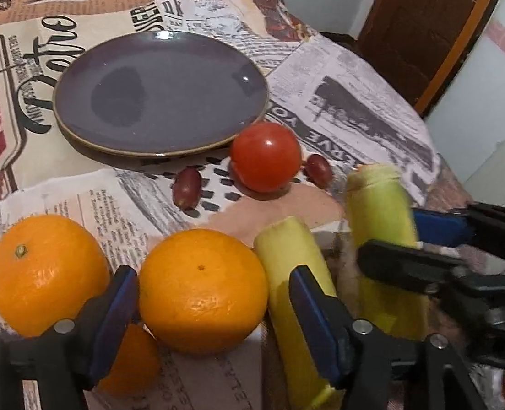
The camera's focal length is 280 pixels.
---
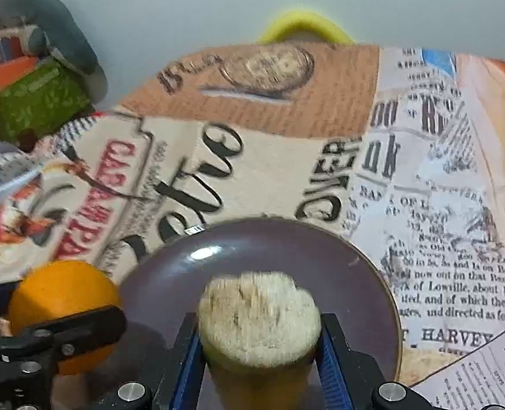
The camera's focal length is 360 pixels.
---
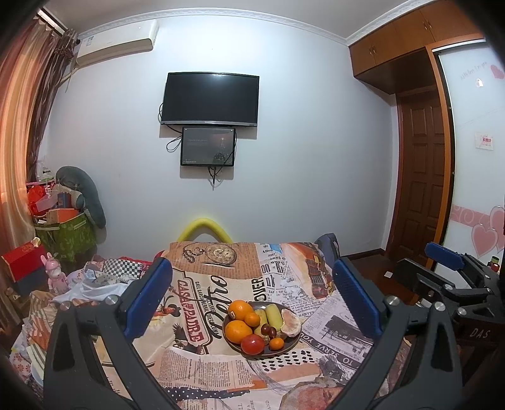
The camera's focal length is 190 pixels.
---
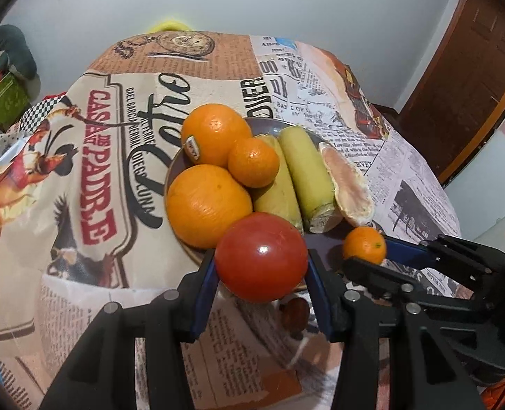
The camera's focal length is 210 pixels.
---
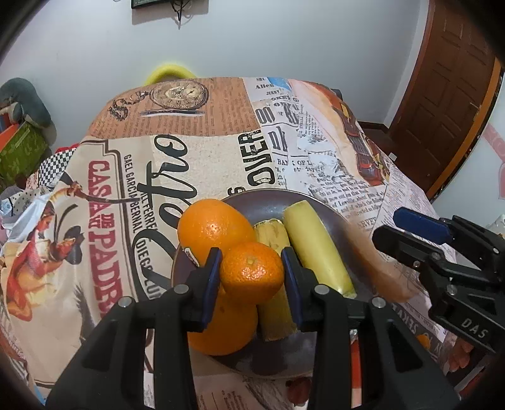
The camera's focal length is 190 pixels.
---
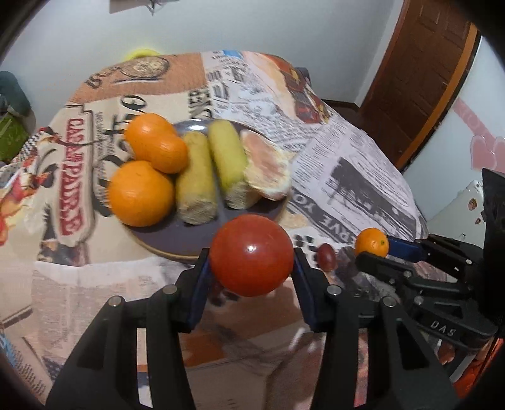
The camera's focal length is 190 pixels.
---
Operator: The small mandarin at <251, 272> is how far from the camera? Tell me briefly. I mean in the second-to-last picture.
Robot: Around 9.5 cm.
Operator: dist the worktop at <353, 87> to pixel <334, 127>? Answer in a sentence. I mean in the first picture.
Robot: That's roughly 11.0 cm.
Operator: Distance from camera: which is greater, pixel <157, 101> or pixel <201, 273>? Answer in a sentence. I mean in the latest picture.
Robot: My answer is pixel <157, 101>.
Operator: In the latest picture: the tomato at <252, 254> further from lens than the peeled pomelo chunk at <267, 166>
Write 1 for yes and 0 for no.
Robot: 0
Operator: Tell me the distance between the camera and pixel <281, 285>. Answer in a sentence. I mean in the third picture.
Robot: It's about 62.3 cm away.
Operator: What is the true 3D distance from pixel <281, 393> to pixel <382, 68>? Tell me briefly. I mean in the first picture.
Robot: Straight line: 226.6 cm.
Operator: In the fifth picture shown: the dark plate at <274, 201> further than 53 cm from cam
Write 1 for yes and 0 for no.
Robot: 0
